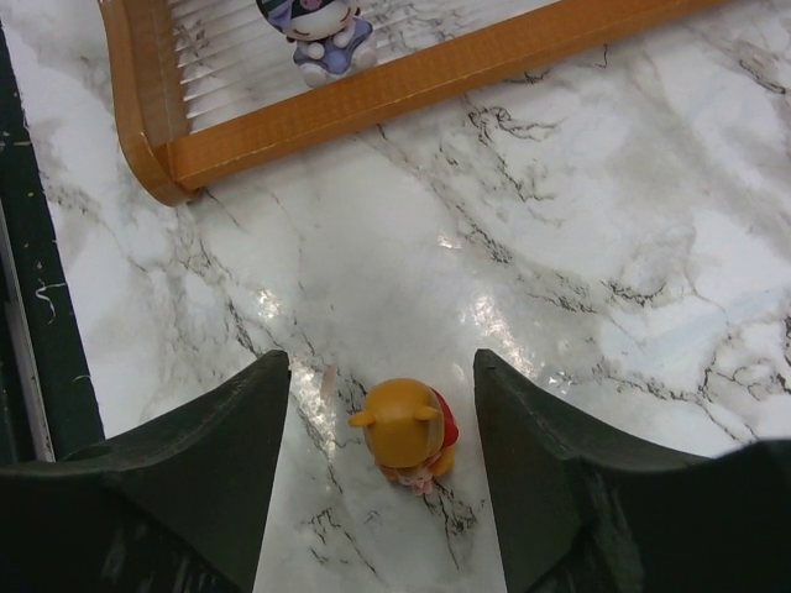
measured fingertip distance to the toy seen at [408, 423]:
2.6 centimeters
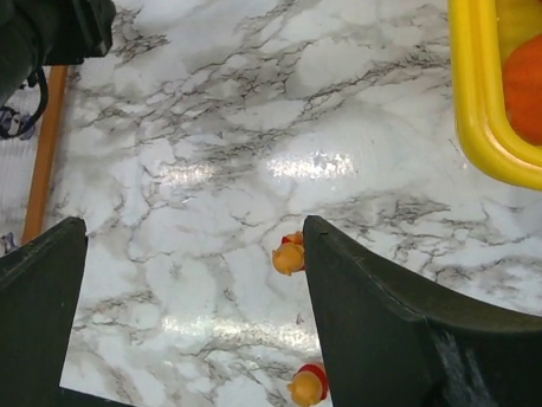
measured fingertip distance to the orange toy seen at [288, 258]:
23.4 centimeters
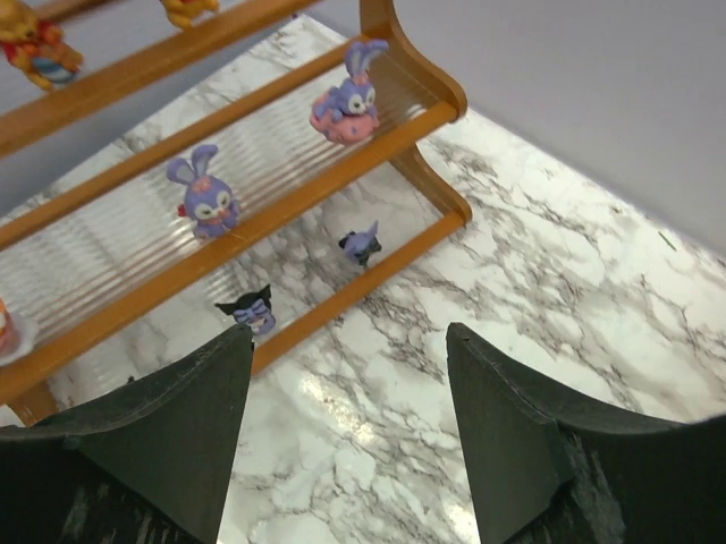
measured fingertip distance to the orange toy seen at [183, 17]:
24.0 centimeters
